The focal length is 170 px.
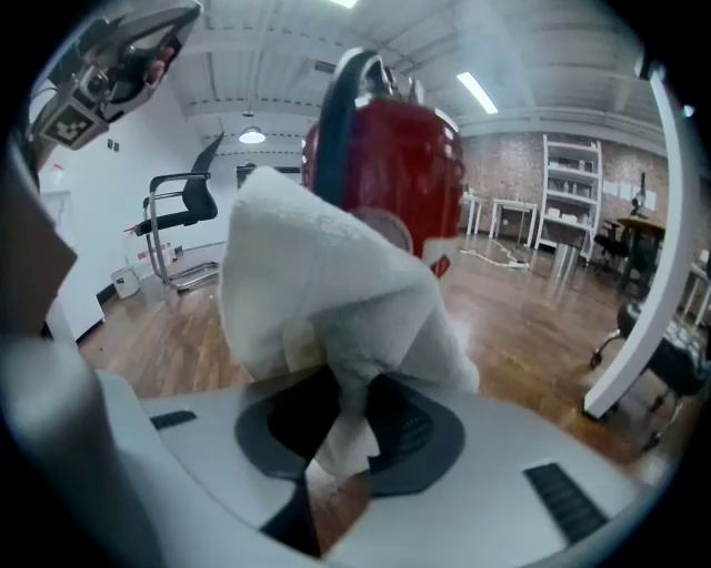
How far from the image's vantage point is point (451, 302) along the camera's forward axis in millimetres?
649

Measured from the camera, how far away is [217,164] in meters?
4.220

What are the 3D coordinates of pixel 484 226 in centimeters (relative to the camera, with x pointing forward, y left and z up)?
(318.4, -294.9, 124.2)

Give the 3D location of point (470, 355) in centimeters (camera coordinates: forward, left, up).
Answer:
(38.5, -31.3, -20.2)

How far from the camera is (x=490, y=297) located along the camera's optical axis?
0.656m

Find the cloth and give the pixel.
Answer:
(321, 287)

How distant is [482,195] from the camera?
3.004 metres

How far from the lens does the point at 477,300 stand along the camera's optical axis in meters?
0.651

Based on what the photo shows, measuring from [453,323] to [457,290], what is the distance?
29.2cm

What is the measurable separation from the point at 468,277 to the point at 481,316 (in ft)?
1.382

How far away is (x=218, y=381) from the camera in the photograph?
0.306 meters

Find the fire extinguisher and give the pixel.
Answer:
(402, 168)

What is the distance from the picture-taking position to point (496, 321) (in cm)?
50.2

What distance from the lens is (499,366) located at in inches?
13.04

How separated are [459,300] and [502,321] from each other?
19.9 cm
